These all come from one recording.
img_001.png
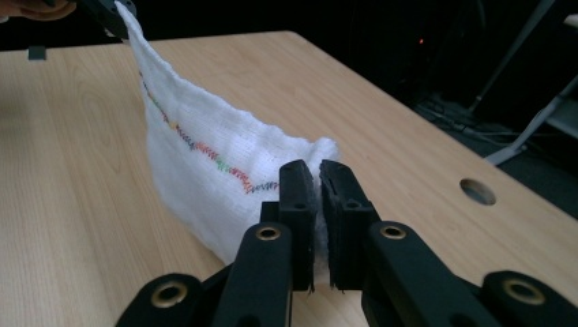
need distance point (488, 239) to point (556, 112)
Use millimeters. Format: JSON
{"value_mm": 1757}
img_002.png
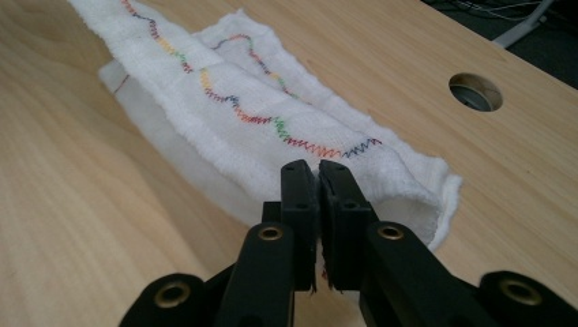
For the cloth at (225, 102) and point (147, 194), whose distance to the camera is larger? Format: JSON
{"value": "point (147, 194)"}
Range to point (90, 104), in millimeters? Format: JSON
{"value_mm": 230}
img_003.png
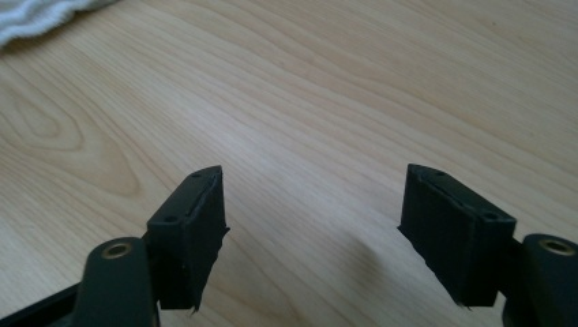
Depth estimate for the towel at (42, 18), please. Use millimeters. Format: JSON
{"value_mm": 172}
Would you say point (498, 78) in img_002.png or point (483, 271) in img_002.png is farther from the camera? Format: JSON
{"value": "point (498, 78) in img_002.png"}
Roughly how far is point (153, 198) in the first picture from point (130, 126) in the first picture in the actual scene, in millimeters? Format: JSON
{"value_mm": 128}
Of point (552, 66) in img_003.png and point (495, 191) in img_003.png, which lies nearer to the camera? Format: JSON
{"value": "point (495, 191) in img_003.png"}
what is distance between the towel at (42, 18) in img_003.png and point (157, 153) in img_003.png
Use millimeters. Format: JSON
{"value_mm": 123}
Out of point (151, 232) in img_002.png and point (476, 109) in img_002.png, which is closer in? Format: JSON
{"value": "point (151, 232) in img_002.png"}
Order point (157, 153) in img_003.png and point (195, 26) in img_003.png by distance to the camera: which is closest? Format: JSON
{"value": "point (157, 153) in img_003.png"}
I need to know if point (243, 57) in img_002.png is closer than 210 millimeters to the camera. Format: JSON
{"value": false}
